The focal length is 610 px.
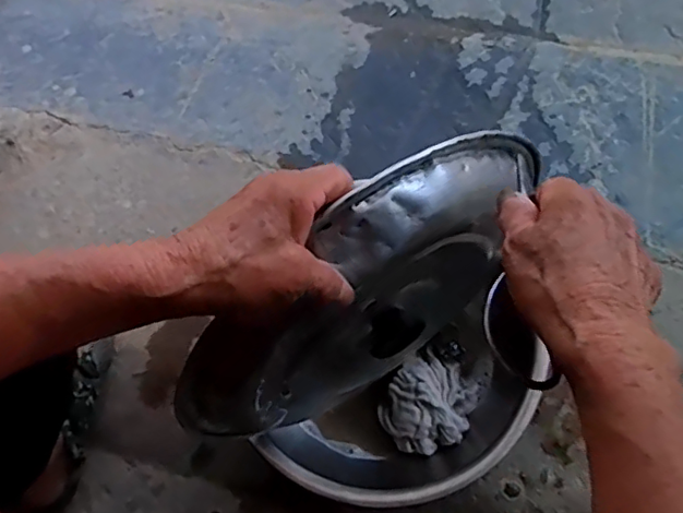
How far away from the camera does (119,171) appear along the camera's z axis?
2.592 feet

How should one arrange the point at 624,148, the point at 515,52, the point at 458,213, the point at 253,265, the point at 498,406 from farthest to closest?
the point at 515,52, the point at 624,148, the point at 498,406, the point at 458,213, the point at 253,265

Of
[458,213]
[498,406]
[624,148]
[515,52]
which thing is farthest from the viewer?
[515,52]

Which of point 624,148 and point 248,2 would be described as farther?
point 248,2

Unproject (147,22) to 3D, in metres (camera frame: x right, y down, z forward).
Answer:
(-0.282, -0.341, 0.895)

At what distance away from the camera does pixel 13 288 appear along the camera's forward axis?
0.293 meters

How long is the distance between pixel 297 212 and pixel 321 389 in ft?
0.778

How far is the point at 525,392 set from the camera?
1.897 ft

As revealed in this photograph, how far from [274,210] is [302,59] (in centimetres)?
57.7

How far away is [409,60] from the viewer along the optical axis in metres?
0.845

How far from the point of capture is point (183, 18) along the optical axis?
905 millimetres

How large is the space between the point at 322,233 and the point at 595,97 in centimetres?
58.0

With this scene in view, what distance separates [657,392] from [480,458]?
34.1cm

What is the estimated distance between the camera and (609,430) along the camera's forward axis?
0.256 metres

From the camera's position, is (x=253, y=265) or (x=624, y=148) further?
(x=624, y=148)

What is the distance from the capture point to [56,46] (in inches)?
34.14

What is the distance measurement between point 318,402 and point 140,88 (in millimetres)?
519

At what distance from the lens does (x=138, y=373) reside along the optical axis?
2.313 ft

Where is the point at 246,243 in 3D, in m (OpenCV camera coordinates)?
(-0.049, -0.006, 0.317)

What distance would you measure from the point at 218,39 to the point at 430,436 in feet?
2.015

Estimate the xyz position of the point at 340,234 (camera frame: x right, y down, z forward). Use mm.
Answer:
(0, -14, 374)

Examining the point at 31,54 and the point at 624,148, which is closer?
the point at 624,148

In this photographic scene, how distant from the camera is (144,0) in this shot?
0.923 meters
